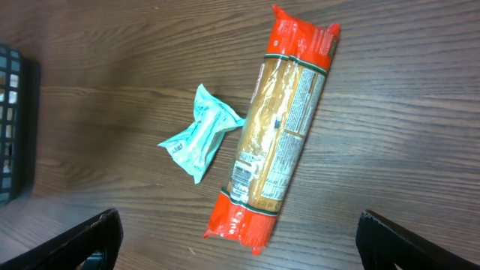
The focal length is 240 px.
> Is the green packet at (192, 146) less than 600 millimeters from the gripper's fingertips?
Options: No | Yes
Yes
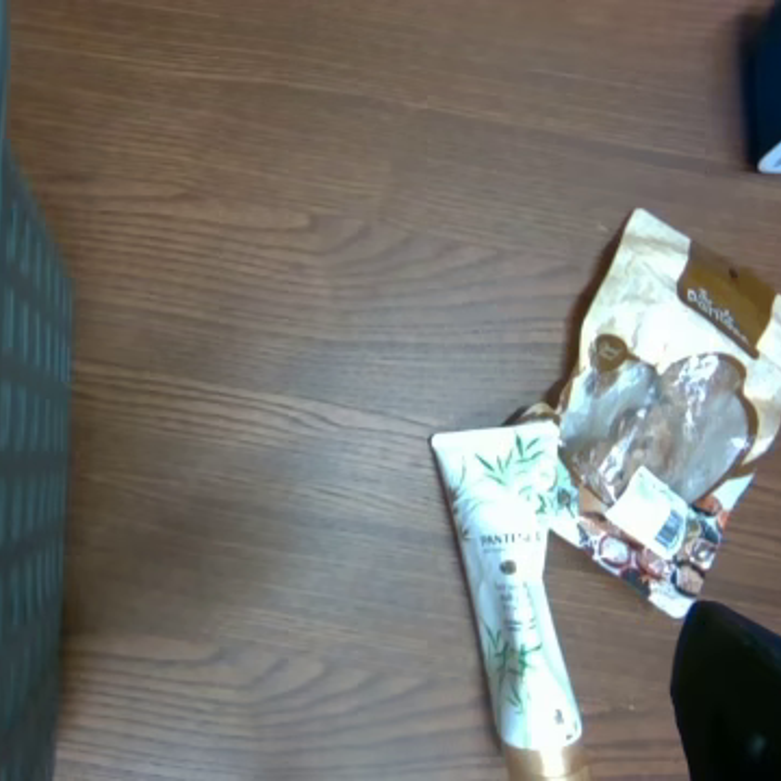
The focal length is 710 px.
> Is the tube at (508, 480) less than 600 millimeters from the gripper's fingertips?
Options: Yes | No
Yes
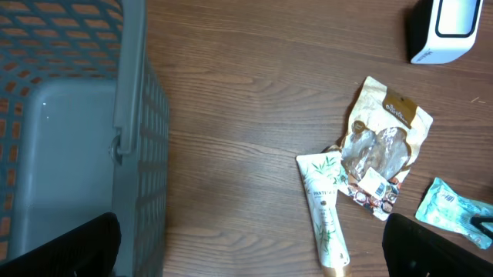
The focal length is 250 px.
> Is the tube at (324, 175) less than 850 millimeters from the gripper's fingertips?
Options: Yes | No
Yes
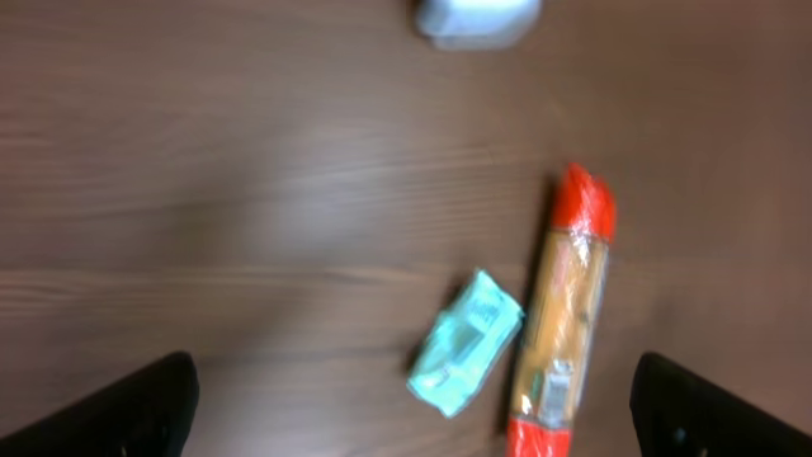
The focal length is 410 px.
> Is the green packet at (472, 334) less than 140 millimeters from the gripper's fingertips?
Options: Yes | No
No
